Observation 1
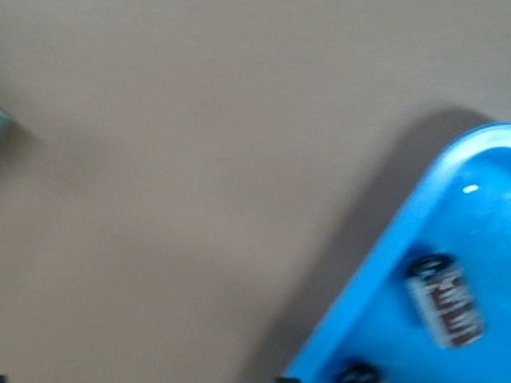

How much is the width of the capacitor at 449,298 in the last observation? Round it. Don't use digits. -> three centimetres
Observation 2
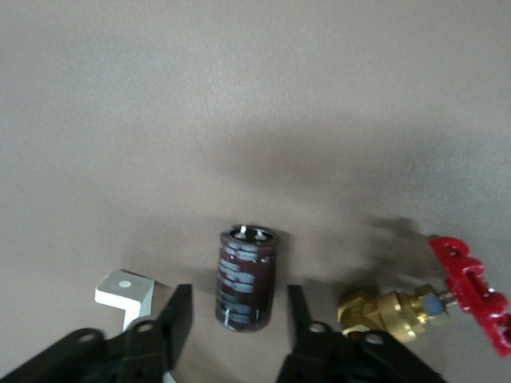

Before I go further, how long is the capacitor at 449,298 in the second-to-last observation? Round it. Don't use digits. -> five centimetres
